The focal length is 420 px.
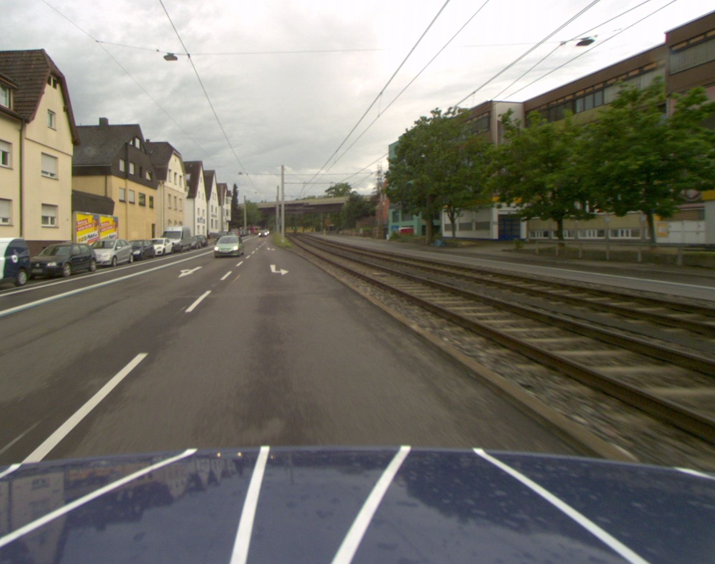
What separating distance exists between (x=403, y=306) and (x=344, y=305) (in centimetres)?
140

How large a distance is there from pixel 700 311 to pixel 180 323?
10.9 metres

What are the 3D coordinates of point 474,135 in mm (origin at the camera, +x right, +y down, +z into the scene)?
(13362, -17794, 52673)

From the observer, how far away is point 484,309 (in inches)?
395

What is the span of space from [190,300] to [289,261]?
16.5m

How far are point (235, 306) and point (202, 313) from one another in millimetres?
1051

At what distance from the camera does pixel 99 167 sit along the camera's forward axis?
31.4 metres

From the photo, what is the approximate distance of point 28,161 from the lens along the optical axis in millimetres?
20025

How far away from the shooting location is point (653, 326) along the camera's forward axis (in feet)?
31.9

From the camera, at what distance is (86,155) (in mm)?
32263

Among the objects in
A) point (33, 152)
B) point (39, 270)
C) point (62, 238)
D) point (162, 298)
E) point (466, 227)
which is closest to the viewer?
point (162, 298)

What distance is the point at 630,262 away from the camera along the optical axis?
24584 mm

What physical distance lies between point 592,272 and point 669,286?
5131mm

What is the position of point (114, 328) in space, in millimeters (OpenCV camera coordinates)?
(-4579, 916, 7172)

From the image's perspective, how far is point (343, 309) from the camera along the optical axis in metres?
10.1

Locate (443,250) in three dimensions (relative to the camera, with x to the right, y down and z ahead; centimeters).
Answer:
(802, -338, 4452)

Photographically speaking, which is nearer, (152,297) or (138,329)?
(138,329)

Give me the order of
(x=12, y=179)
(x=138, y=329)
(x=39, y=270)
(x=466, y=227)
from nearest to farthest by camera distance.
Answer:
(x=138, y=329) < (x=39, y=270) < (x=12, y=179) < (x=466, y=227)

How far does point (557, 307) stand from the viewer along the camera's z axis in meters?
10.6

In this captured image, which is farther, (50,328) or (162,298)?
(162,298)

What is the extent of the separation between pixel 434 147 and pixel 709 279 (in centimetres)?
2853

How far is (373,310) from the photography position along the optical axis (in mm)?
9715
